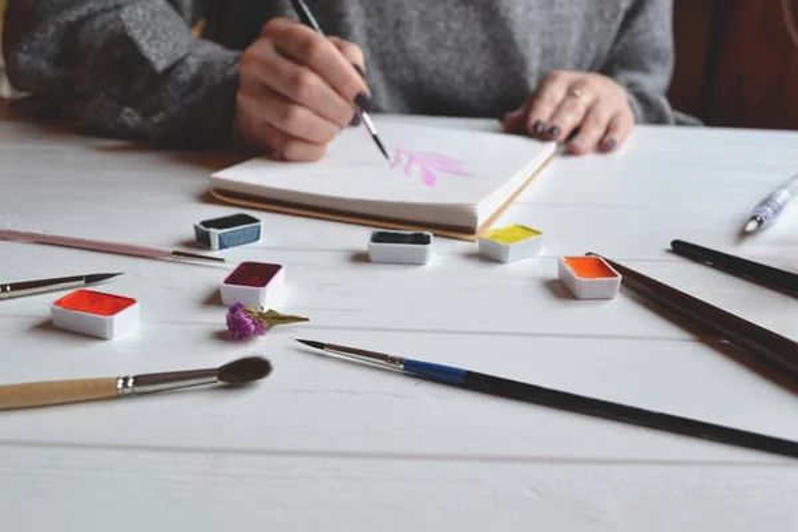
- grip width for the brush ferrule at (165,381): 0.2 inches
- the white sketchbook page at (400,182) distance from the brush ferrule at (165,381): 7.2 inches
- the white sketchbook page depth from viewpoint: 20.4 inches
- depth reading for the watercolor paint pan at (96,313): 15.6 inches
